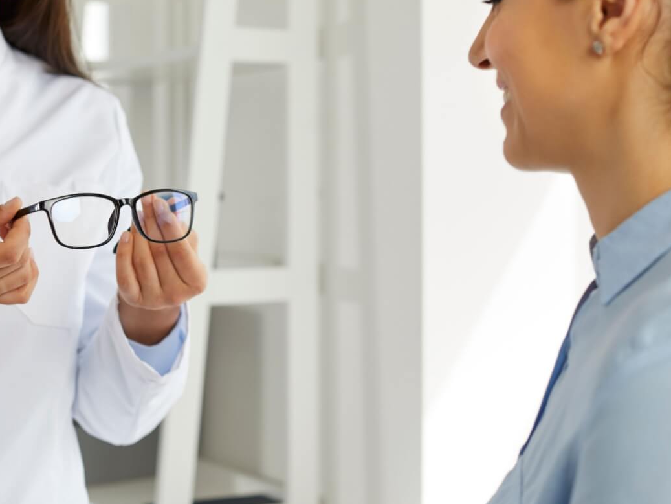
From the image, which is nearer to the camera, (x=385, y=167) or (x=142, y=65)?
(x=385, y=167)

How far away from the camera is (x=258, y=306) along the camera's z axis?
2.73 metres

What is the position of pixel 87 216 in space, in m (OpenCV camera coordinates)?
(-0.27, -0.04, 1.14)

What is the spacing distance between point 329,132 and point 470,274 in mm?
512

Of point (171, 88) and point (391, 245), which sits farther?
point (171, 88)

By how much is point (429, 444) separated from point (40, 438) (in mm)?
1063

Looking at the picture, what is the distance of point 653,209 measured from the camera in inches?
29.9

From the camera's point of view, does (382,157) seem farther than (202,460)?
No

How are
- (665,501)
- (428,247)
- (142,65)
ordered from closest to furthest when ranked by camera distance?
1. (665,501)
2. (428,247)
3. (142,65)

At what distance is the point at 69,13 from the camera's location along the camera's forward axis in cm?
141

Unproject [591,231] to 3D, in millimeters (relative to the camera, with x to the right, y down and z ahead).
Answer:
(524, -42, 2166)

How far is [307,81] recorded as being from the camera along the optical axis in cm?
233

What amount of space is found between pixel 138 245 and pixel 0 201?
0.22 m

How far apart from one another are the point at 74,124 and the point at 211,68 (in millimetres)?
932

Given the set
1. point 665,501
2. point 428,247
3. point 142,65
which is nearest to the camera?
point 665,501

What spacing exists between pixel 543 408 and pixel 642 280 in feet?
0.58

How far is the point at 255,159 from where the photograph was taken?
109 inches

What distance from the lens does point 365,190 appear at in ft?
7.37

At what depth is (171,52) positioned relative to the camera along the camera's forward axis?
2.47m

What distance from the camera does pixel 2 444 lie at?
47.4 inches

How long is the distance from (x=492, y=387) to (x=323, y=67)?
0.82 m

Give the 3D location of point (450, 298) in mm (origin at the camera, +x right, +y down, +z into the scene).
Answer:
(232, 93, 2126)

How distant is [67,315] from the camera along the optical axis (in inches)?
49.6
